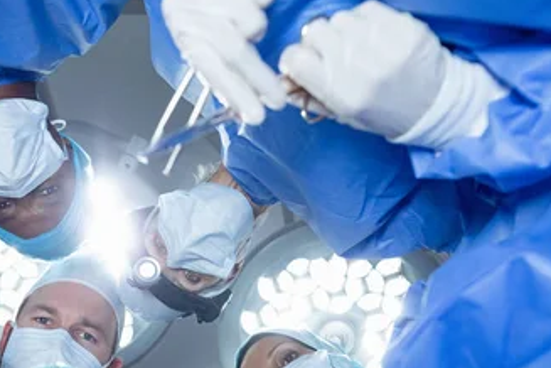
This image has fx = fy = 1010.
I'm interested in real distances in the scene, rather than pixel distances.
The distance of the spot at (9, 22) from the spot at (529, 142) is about 52.5 cm.
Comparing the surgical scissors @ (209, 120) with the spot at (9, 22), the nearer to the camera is the surgical scissors @ (209, 120).
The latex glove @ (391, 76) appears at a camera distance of 78.0 cm.
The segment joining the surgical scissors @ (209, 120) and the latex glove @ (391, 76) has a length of 14.6 cm.
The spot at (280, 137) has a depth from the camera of 92.0 cm.
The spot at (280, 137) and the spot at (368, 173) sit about 8.6 cm from each other.
